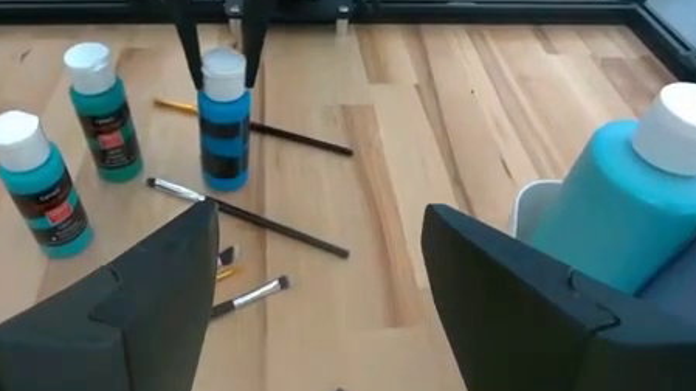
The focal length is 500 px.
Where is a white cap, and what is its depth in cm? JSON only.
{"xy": [693, 121], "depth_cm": 17.0}
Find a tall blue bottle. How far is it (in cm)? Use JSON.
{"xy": [225, 96], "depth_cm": 30.3}
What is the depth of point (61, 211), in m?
0.293
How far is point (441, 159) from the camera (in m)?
0.387
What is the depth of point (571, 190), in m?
0.215
